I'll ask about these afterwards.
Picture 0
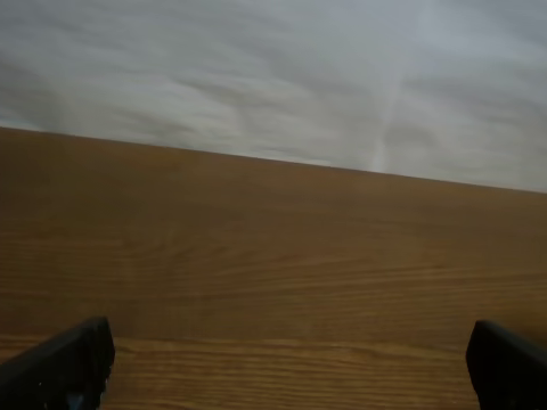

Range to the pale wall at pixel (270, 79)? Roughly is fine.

approx. 58 centimetres

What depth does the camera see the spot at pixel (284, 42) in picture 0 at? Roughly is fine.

approx. 55 centimetres

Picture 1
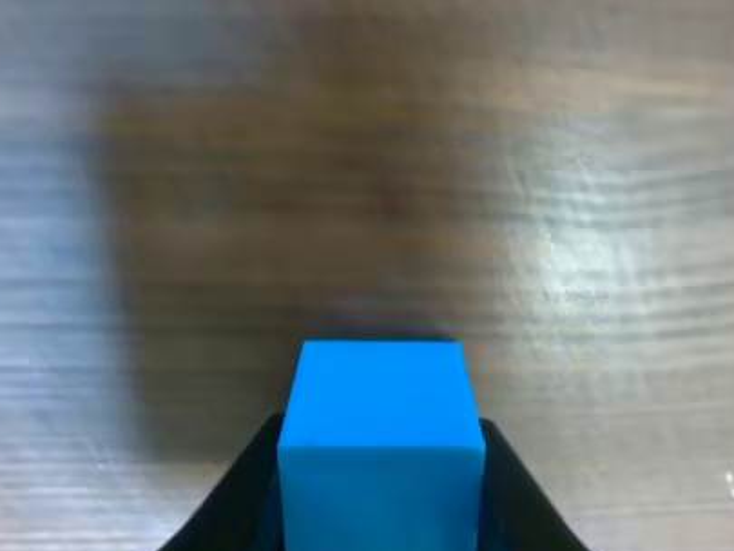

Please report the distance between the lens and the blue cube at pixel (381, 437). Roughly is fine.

approx. 7 centimetres

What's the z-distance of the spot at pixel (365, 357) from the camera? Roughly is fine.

approx. 9 centimetres

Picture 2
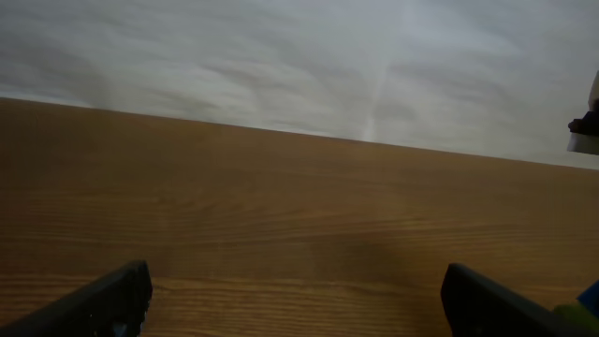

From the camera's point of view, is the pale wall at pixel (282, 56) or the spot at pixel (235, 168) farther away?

the pale wall at pixel (282, 56)

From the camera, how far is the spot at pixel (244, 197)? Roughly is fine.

approx. 42 centimetres

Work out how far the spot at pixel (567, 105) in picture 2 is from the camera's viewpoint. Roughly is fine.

approx. 69 centimetres

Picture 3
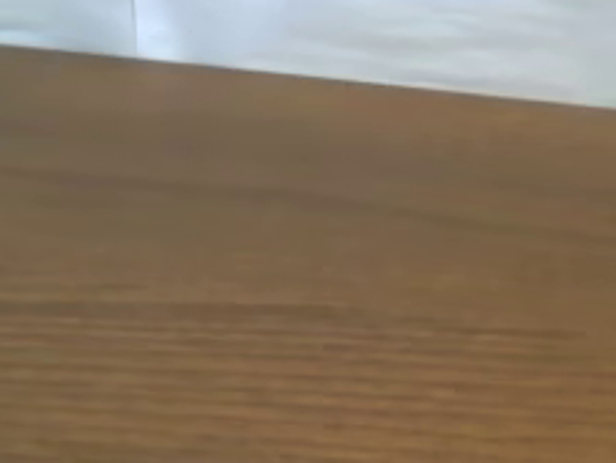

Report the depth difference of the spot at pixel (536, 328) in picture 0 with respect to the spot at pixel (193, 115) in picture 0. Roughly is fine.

approx. -23 centimetres

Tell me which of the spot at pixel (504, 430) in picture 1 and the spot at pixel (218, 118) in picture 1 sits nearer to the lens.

the spot at pixel (218, 118) in picture 1

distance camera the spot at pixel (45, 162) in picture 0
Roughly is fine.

approx. 51 centimetres

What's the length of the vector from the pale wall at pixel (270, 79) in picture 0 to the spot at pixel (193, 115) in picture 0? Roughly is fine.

approx. 14 centimetres

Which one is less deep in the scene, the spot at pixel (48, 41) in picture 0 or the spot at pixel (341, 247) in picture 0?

the spot at pixel (341, 247) in picture 0

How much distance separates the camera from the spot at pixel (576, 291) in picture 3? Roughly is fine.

approx. 43 centimetres

